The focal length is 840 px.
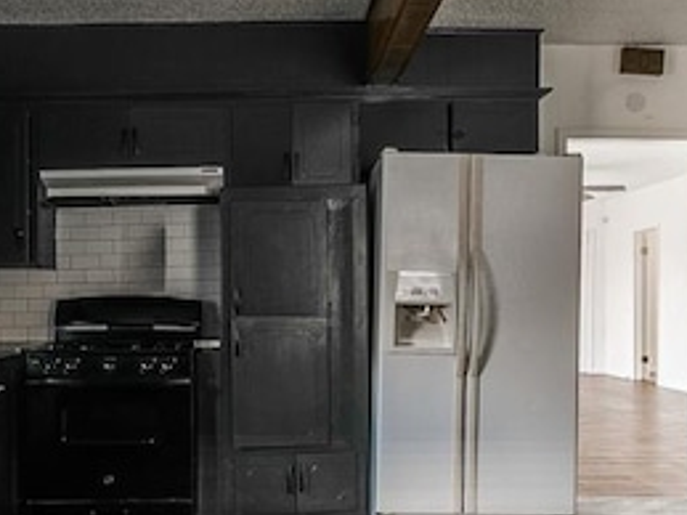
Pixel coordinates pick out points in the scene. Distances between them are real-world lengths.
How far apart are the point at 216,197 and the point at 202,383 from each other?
0.99 meters

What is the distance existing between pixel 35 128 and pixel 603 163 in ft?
20.6

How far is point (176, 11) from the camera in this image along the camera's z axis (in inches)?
171

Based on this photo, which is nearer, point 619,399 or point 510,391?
point 510,391

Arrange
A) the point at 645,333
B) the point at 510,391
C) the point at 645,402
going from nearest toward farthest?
the point at 510,391 < the point at 645,402 < the point at 645,333

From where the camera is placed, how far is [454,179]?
4144 mm

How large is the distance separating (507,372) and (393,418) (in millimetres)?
604

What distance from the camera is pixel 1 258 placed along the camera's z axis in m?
4.47

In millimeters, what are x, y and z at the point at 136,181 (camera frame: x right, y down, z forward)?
(-1083, -390, 4347)

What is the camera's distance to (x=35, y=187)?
14.7 feet

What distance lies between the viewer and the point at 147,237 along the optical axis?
469cm

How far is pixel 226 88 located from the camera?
14.7ft

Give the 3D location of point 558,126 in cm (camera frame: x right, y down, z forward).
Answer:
(128, -78, 504)

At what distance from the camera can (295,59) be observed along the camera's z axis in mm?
4493

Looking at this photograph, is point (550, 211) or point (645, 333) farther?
point (645, 333)

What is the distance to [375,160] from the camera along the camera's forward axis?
4562 mm

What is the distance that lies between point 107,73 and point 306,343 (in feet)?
5.92

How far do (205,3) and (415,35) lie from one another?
1209mm

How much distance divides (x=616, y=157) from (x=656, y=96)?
3450 millimetres

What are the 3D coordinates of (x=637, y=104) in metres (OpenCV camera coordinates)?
(1.76, -0.91, 5.08)

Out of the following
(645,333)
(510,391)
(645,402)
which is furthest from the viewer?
(645,333)

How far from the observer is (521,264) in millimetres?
4145
